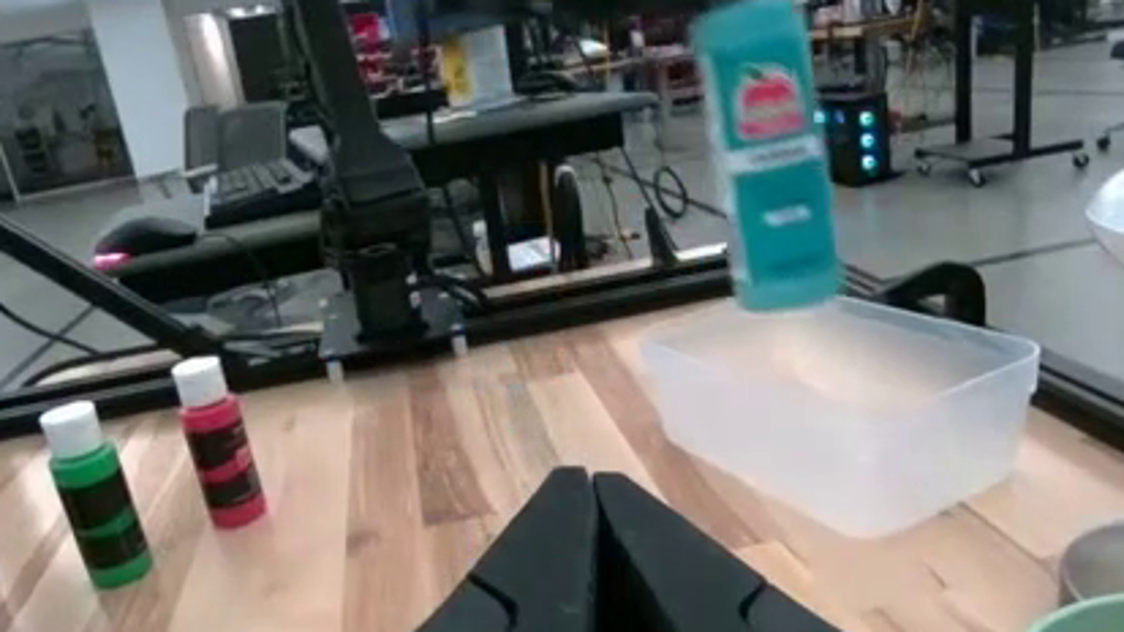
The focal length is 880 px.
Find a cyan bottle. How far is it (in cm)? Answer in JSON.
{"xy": [747, 36], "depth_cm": 37.5}
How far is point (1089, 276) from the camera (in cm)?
313.9
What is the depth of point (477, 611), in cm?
6.9
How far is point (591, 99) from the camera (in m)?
1.24
